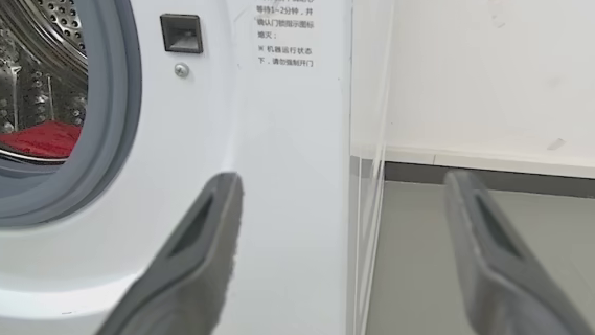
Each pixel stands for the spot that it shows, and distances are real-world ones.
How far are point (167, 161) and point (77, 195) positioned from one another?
83 millimetres

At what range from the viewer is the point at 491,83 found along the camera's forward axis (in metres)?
0.86

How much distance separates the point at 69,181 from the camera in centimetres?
37.9

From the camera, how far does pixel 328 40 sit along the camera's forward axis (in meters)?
0.26

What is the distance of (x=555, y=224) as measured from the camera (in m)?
0.86

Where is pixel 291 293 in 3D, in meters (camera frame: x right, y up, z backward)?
(-0.004, -0.089, -0.368)

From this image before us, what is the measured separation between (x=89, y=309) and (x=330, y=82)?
0.953 feet

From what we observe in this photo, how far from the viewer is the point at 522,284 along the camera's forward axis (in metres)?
0.08

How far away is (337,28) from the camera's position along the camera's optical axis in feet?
0.84

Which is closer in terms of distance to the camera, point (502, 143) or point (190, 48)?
point (190, 48)

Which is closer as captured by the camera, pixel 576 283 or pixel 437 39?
pixel 576 283

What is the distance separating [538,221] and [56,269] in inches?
29.78

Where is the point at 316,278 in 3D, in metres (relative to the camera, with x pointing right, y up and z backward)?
(0.013, -0.076, -0.355)

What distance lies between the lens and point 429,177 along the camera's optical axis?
98.4cm

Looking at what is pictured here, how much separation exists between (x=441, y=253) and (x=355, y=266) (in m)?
0.49

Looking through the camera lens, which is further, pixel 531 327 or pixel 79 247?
pixel 79 247

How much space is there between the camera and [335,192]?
0.31 meters

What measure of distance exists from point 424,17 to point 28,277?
2.184 feet

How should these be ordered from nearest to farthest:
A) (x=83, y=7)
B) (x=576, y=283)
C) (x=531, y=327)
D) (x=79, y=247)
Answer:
(x=531, y=327)
(x=83, y=7)
(x=79, y=247)
(x=576, y=283)

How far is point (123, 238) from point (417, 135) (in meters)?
0.66

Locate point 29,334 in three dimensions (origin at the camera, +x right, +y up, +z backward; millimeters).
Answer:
(-233, -145, -466)

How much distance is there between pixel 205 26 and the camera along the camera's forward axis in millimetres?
292

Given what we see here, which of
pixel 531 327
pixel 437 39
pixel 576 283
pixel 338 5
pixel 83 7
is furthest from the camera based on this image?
pixel 437 39
